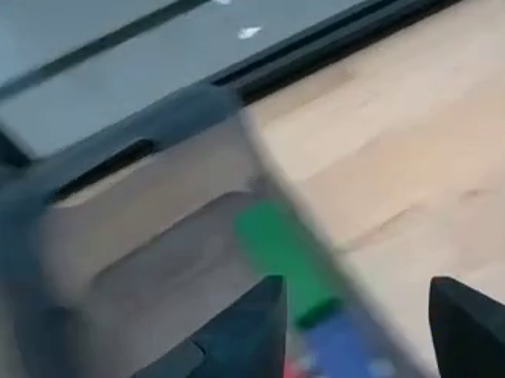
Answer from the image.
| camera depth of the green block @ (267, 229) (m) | 0.26 |
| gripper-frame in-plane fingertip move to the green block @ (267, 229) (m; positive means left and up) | [+0.03, -0.04] |
